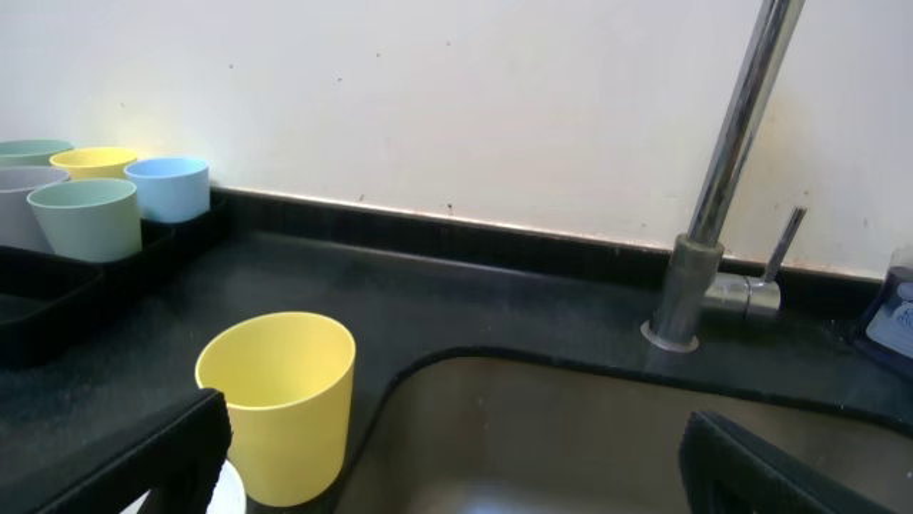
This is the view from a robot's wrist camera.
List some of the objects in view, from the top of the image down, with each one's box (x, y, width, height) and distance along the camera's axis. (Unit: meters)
metal faucet: [642, 0, 163, 353]; 0.386 m
light green cup: [0, 140, 73, 27]; 0.541 m
yellow cup: [50, 147, 87, 33]; 0.517 m
light blue cup: [124, 157, 86, 66]; 0.467 m
light green cup: [27, 178, 114, 85]; 0.388 m
black tray: [0, 198, 230, 170]; 0.405 m
dish soap bottle: [856, 246, 57, 130]; 0.426 m
yellow cup: [195, 313, 160, 194]; 0.280 m
sink: [337, 357, 576, 157]; 0.335 m

